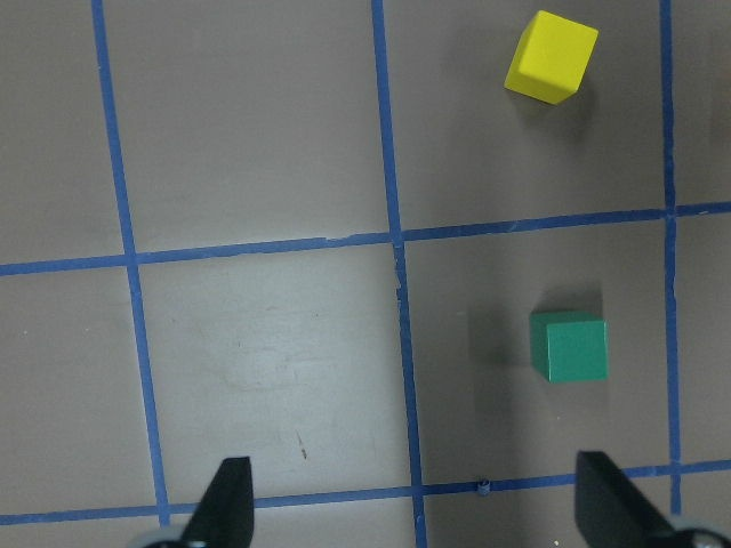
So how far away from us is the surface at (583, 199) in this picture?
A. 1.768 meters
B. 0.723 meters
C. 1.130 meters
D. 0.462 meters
D
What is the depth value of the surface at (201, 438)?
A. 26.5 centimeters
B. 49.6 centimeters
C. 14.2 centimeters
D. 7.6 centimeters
B
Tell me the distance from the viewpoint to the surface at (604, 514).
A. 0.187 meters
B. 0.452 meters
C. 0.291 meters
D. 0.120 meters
D
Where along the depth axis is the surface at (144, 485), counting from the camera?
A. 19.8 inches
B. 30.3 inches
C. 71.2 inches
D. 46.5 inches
A
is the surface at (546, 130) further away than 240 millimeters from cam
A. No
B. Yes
B
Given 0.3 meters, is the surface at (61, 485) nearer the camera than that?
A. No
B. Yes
A
